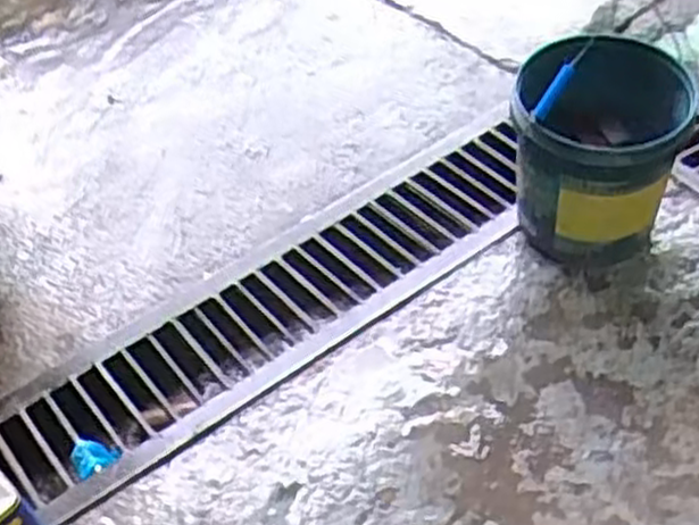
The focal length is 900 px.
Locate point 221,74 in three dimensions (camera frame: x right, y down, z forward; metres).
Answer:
(-0.352, -0.514, 2.509)

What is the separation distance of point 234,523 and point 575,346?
0.674 m

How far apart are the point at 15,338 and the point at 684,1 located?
191.0cm

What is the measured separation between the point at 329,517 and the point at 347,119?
1.129 m

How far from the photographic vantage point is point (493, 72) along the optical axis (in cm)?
230.6

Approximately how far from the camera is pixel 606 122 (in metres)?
1.638

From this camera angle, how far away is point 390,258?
1866 millimetres

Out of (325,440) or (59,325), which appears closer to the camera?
(325,440)

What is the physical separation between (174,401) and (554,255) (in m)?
0.788

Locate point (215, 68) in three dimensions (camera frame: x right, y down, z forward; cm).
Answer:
(-37.0, -53.4, 252.8)

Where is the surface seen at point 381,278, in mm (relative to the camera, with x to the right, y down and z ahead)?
(65, 35, 1844)

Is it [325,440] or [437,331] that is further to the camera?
[437,331]

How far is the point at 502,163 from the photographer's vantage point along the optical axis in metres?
2.069

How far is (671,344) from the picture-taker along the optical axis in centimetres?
161.1

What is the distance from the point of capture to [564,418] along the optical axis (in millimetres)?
1505

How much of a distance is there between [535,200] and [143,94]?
1.210 m

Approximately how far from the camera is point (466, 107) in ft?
7.306

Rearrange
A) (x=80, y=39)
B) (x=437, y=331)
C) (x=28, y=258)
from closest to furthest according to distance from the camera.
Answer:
(x=437, y=331) < (x=28, y=258) < (x=80, y=39)

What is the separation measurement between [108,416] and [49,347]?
23.4 cm

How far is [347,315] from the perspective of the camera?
5.870 ft

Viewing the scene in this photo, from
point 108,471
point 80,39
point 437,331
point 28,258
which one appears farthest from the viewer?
point 80,39

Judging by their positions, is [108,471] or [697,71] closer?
[108,471]

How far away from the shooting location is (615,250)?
5.734 ft
